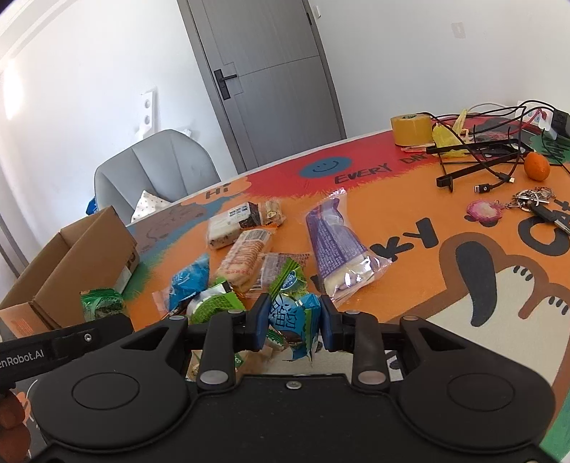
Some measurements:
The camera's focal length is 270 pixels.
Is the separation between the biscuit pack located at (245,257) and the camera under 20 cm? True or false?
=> False
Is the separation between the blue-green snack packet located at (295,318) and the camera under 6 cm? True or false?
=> False
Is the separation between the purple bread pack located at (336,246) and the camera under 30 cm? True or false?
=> True
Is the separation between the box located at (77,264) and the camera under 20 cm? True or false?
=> False
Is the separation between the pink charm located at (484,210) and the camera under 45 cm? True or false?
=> True
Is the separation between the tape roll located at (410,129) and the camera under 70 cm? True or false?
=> True
